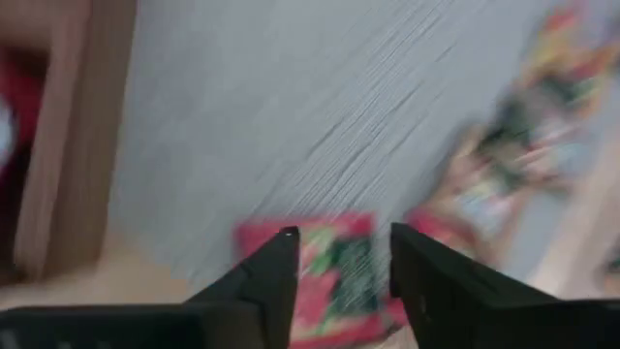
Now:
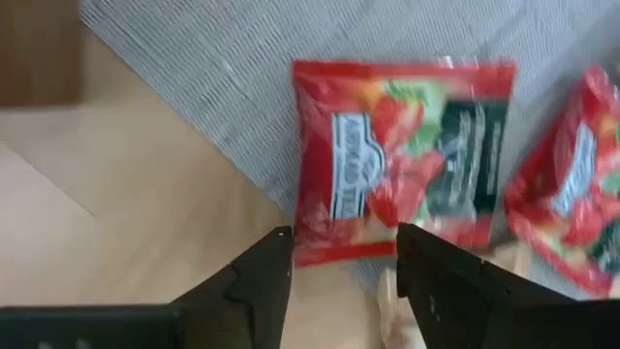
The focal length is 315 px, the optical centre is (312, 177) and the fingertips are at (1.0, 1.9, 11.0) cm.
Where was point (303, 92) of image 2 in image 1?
[241, 242]
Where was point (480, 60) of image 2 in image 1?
[348, 211]
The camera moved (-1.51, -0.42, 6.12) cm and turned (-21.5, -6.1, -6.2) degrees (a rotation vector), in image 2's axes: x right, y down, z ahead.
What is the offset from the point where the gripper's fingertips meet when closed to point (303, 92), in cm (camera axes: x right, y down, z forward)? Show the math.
Same point in image 1: (241, 242)
Lens distortion: small
Corrected for the turn = (241, 242) rotated by (21.5, 6.1, 6.2) degrees = (276, 116)
Shift in x = 276 − 303 = -27 px
Pixels from centre = 276 − 312 = -36 px
Depth = (focal length × move right − pixels from centre × move ahead) ÷ shift = (315 × (-1.51) − (-36) × 6.12) ÷ (-27) = (-475.65 − (-220.32)) ÷ (-27) = -255.33 ÷ (-27) = 9.5 cm
Right of the camera = (x − centre x) × depth ÷ focal length = (303 − 312) × 9.5 ÷ 315 = -0.3 cm
Down from the camera = (y − centre y) × depth ÷ focal length = (92 − 177) × 9.5 ÷ 315 = -2.6 cm
Offset = (right, down, depth) − fingertips = (-0.3, -2.6, 9.5) − (1.0, 1.9, 11.0) = (-1.3, -4.5, -1.5) cm
Between the fingers? no
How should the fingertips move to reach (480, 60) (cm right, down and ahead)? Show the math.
Same point in image 1: (348, 211)
Lens distortion: small
Corrected for the turn = (348, 211) rotated by (21.5, 6.1, 6.2) degrees = (387, 96)
Shift in x = 387 − 480 = -93 px
Pixels from centre = 387 − 312 = 75 px
Depth = (focal length × move right − pixels from centre × move ahead) ÷ shift = (315 × (-1.51) − 75 × 6.12) ÷ (-93) = (-475.65 − 459) ÷ (-93) = -934.65 ÷ (-93) = 10.0 cm
Right of the camera = (x − centre x) × depth ÷ focal length = (480 − 312) × 10.0 ÷ 315 = 5.3 cm
Down from the camera = (y − centre y) × depth ÷ focal length = (60 − 177) × 10.0 ÷ 315 = -3.7 cm
Offset = (right, down, depth) − fingertips = (5.3, -3.7, 10.0) − (1.0, 1.9, 11.0) = (4.3, -5.6, -1.0) cm
Between the fingers? no
